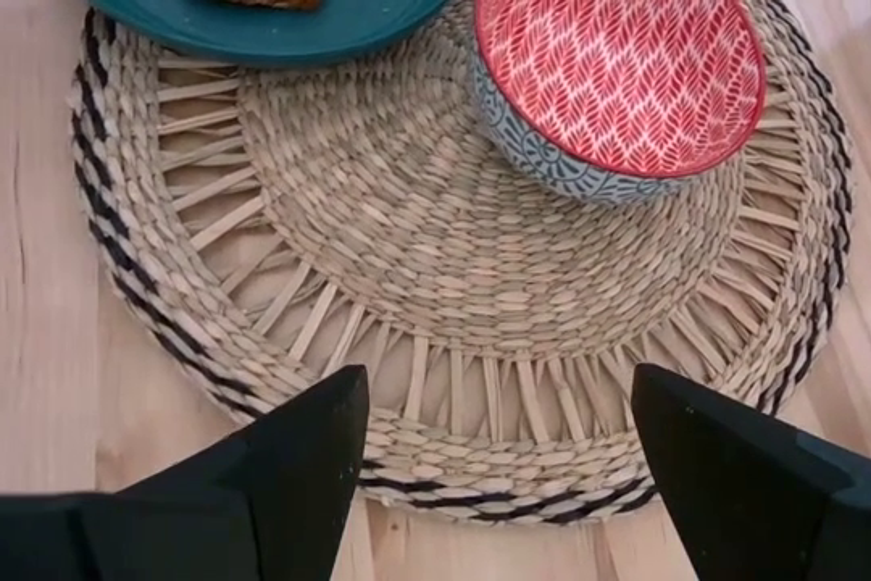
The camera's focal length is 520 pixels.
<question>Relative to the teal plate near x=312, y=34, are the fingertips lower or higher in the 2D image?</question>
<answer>Lower</answer>
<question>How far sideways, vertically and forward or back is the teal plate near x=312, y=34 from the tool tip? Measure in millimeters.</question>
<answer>77 mm to the left, 83 mm up and 164 mm forward</answer>
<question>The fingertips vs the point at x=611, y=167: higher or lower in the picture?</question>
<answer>Lower</answer>
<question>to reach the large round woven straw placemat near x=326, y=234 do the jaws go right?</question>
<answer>No</answer>
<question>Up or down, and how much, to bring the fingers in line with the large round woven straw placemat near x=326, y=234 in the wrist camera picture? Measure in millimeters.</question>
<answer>3 mm up</answer>
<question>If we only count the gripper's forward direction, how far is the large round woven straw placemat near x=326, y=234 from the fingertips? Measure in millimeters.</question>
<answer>About 115 mm</answer>
